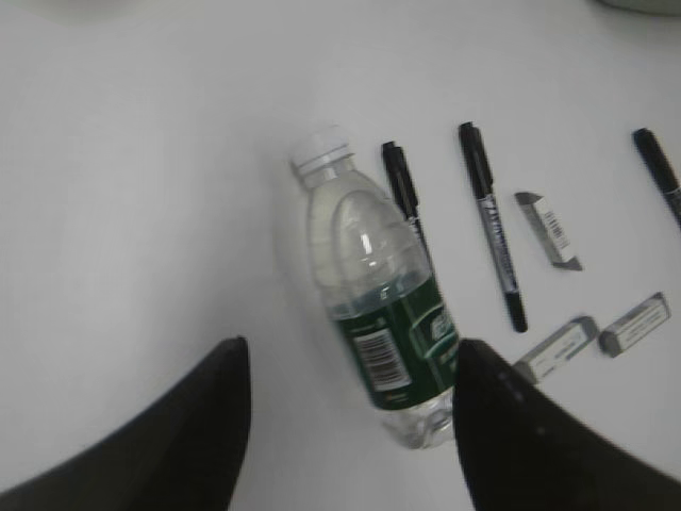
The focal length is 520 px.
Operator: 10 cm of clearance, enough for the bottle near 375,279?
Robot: yes
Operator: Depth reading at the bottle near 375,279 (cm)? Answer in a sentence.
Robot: The bottle near 375,279 lies at roughly 26.7 cm from the camera.
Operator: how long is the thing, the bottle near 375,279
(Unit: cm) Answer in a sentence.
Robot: At its longest, the bottle near 375,279 measures roughly 17.4 cm.
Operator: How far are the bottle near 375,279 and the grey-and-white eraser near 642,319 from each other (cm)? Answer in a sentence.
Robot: The vector from the bottle near 375,279 to the grey-and-white eraser near 642,319 has a length of 21.5 cm.
